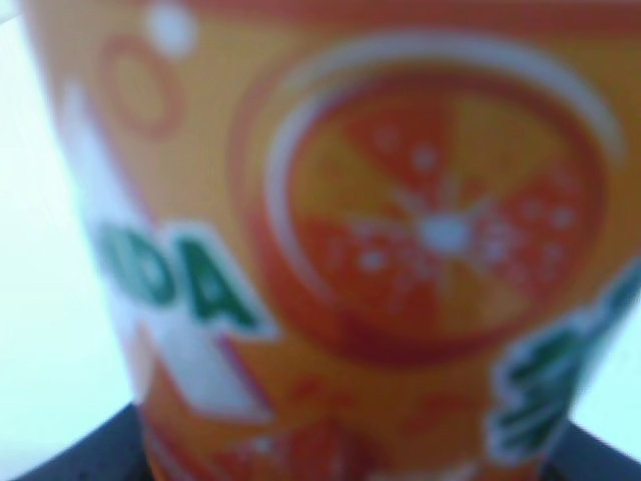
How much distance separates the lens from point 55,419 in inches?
6.93

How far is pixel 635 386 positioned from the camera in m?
0.185

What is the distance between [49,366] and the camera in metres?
0.193

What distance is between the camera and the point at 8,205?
0.894 ft

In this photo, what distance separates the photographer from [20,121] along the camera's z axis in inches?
13.76

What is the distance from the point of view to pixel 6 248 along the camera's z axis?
9.72 inches

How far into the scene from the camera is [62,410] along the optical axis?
0.179m

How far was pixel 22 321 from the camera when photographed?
21.1 cm

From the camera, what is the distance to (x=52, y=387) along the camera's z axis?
0.610ft
